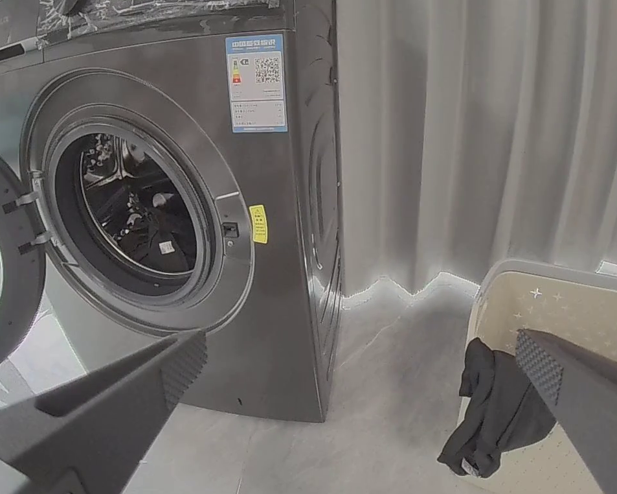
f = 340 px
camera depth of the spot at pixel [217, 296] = 54 cm
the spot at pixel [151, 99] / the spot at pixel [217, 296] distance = 30 cm
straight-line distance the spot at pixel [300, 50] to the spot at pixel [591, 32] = 74 cm
